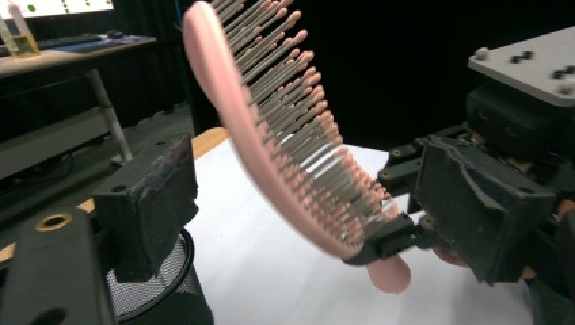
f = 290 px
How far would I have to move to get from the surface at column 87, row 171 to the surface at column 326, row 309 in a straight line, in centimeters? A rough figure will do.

186 centimeters.

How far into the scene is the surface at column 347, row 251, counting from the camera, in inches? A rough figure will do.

4 inches.

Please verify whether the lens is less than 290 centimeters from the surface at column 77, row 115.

Yes.

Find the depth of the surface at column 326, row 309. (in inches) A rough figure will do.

11 inches.

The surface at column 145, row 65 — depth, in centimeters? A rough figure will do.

205 centimeters.

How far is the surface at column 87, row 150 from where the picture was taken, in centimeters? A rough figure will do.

190 centimeters.

